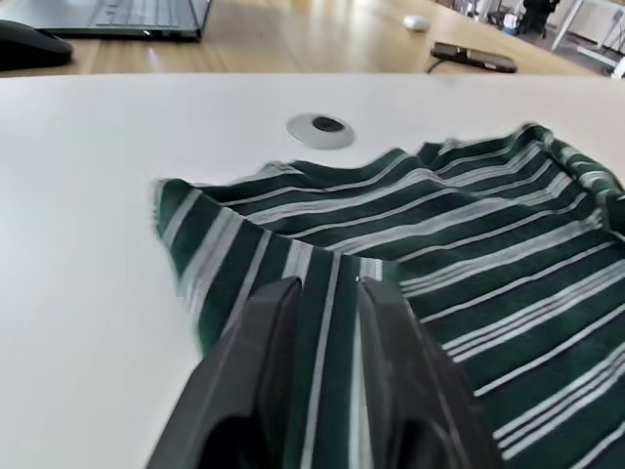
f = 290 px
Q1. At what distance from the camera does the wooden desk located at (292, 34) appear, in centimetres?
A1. 46.2 cm

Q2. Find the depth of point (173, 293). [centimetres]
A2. 15.0 cm

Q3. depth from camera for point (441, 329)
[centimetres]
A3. 14.4 cm

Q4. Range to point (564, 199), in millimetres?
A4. 232 mm

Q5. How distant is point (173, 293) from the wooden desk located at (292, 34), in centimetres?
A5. 47.9 cm

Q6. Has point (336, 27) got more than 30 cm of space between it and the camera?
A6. yes

